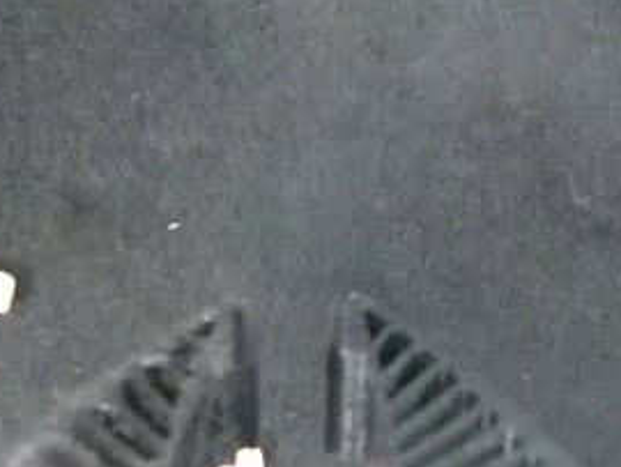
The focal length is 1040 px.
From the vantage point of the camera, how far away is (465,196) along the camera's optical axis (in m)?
0.173

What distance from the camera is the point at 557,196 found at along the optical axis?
0.574 ft

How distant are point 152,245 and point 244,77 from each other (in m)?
0.031

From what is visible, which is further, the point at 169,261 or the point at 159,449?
the point at 169,261

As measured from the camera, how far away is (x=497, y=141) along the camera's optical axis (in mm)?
174

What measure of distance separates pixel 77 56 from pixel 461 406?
0.298ft

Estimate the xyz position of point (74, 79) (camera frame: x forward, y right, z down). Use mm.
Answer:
(166, -38, -25)

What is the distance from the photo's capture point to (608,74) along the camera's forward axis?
0.576 ft

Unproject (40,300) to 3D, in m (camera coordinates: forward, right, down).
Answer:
(0.166, -0.043, 0.010)

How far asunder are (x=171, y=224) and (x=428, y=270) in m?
0.043

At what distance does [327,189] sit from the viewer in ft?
0.561

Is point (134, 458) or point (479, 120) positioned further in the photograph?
point (479, 120)

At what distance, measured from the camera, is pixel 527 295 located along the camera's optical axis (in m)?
0.175

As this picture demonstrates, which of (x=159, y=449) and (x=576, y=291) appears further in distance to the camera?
(x=576, y=291)

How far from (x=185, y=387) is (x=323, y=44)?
7.8 cm

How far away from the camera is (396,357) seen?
0.118 metres

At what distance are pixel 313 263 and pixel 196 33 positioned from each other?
1.65 inches

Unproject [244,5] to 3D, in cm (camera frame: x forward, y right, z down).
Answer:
(16.9, -1.1, -3.7)

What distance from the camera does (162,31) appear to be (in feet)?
0.551

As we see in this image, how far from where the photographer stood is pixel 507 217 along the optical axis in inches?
6.85
